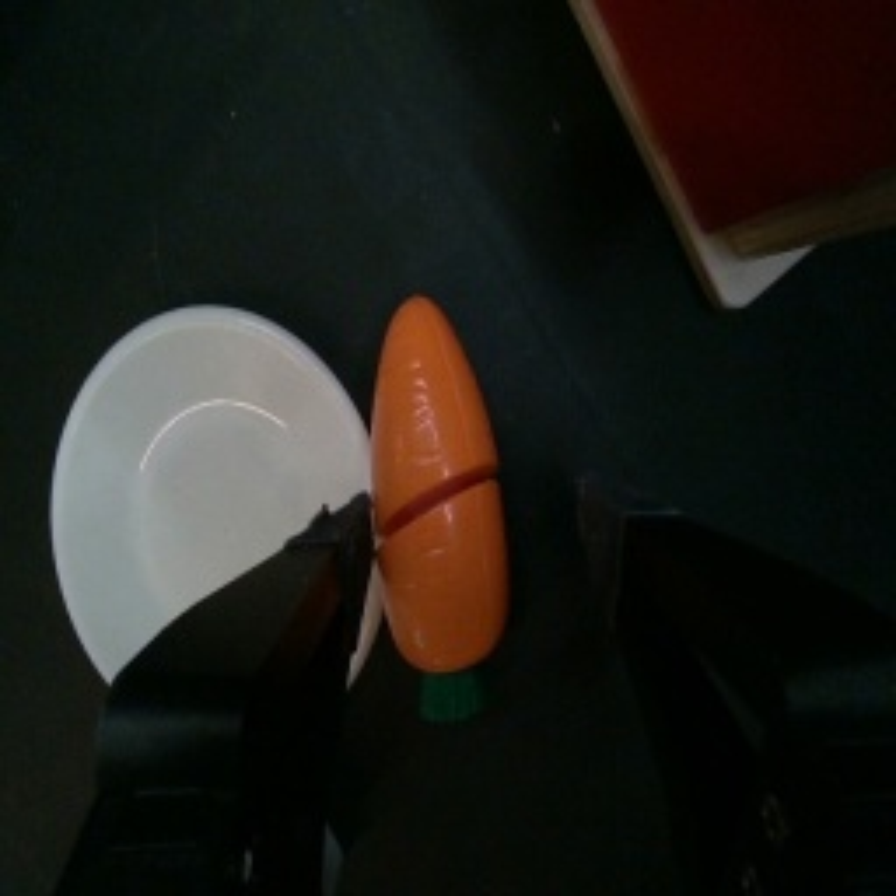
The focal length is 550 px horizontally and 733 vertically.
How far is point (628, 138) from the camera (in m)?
0.14
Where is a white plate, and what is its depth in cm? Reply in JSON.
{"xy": [204, 439], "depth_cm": 15.4}
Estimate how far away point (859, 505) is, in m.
0.15
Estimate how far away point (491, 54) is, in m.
0.14
